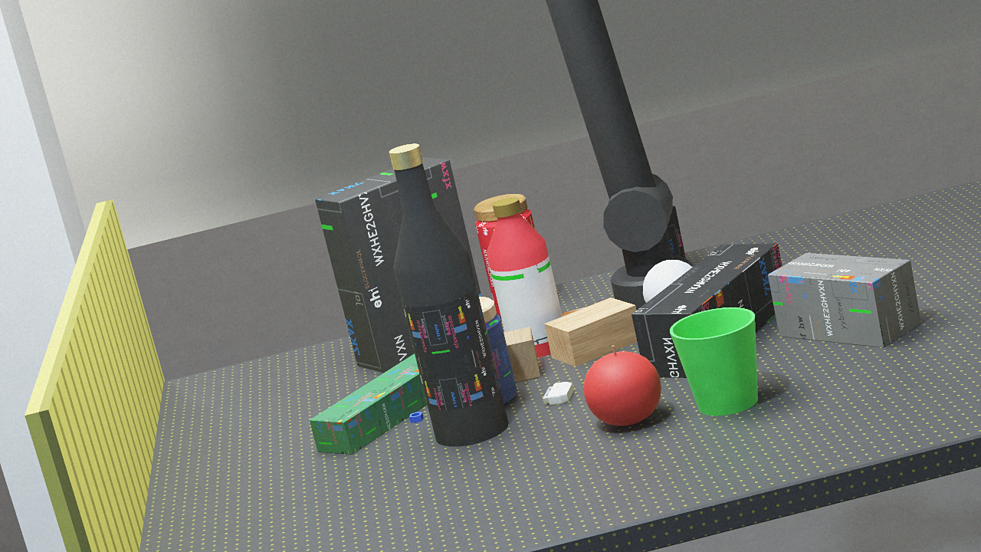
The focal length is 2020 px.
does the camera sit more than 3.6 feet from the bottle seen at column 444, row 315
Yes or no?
Yes
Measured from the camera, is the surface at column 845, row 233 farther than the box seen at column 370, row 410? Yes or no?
Yes
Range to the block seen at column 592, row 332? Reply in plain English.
The range from the camera to the block seen at column 592, row 332 is 7.1 feet.
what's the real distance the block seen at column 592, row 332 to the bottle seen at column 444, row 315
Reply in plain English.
From the block seen at column 592, row 332 to the bottle seen at column 444, row 315 it is 0.8 feet.
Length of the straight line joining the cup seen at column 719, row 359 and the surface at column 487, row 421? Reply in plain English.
Measured in 3D, the distance from the cup seen at column 719, row 359 to the surface at column 487, row 421 is 0.8 feet.
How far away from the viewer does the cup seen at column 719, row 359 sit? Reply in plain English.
The cup seen at column 719, row 359 is at a depth of 6.3 feet.
